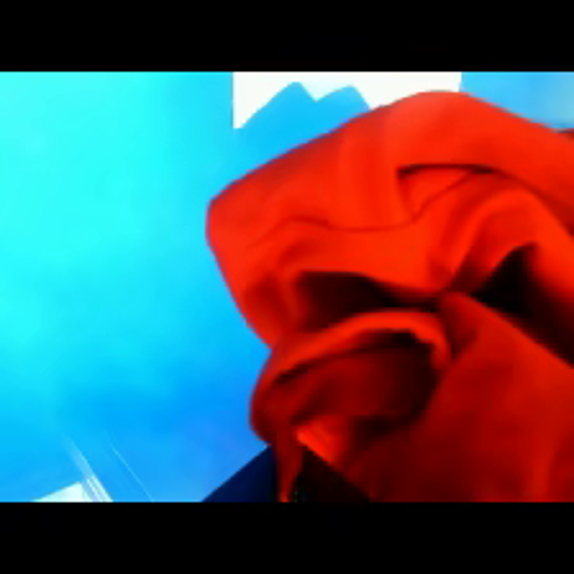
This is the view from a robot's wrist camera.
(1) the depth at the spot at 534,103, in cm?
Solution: 21.3 centimetres.
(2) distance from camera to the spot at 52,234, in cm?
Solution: 15.1 centimetres.
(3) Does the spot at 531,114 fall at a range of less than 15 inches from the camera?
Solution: Yes.
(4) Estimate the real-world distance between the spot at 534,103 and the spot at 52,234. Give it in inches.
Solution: 6.5 inches.
